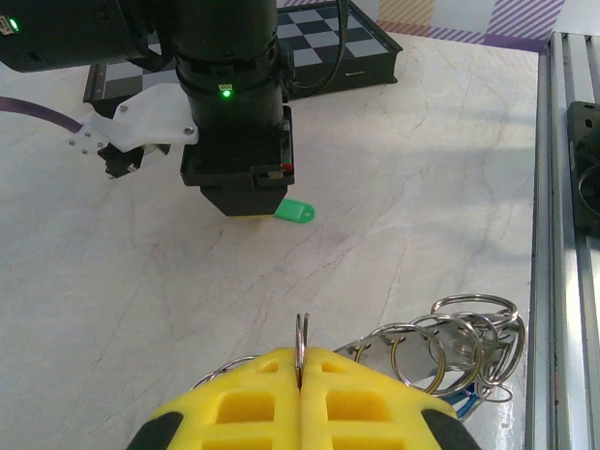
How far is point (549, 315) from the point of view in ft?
0.847

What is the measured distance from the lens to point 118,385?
233mm

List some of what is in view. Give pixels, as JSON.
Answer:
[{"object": "keyring", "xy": [301, 334]}]

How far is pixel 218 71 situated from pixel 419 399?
0.577 ft

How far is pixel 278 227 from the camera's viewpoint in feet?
1.040

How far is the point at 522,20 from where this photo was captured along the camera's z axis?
0.566 meters

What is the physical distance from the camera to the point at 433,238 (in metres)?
0.305

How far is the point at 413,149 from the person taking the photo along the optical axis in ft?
1.257

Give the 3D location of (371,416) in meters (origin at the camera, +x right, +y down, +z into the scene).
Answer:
(0.014, 0.037, 0.073)

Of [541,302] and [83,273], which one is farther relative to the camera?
[83,273]

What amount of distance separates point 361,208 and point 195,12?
20.7cm

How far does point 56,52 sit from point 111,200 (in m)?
0.200

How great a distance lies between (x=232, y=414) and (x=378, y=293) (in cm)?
21.2

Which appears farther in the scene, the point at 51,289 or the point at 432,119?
the point at 432,119

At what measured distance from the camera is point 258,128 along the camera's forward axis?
22.6cm

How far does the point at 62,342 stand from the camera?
0.254m

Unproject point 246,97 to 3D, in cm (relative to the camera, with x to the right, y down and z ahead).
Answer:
(-2.9, -6.9, 20.4)

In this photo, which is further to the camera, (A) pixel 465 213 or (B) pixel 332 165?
(B) pixel 332 165
